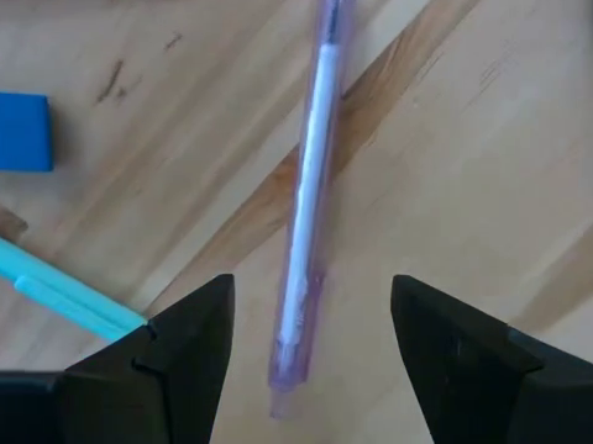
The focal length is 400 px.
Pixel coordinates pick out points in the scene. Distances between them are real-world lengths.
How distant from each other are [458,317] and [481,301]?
7.4cm

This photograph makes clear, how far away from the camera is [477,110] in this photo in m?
0.126

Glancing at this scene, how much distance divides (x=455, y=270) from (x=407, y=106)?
0.059 metres

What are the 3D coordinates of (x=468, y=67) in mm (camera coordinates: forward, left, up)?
(122, -52, 47)

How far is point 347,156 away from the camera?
0.125 meters

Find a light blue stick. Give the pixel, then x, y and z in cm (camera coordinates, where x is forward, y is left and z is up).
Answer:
(10,262), at (11.6, 8.6, -1.2)

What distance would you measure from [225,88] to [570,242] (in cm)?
12.8

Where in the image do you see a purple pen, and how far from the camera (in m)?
[304, 234], 0.126 m

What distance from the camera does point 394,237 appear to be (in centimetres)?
13.4

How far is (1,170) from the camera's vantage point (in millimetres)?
114

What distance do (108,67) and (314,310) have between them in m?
0.098

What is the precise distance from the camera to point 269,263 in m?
0.131

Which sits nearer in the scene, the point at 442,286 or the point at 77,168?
the point at 77,168

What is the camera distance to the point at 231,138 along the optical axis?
0.120 m

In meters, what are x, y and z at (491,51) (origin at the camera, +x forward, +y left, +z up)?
(0.122, -0.058, 0.051)

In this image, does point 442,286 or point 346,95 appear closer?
point 346,95

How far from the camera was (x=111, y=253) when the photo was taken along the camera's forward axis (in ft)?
0.408

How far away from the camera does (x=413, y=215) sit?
0.132 m
